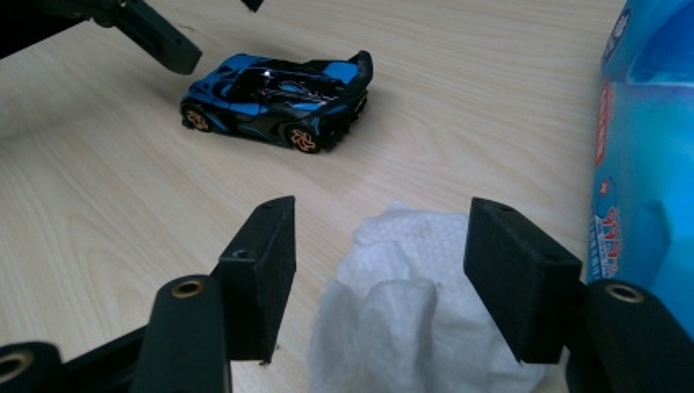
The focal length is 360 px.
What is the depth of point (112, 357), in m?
0.061
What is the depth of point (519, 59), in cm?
25.2
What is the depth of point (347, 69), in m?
0.226
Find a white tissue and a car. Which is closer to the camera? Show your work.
White tissue: pixel (406, 336), depth ≈ 9.2 cm
Car: pixel (287, 103), depth ≈ 21.7 cm
Comparison: 9.2 < 21.7
Answer: white tissue
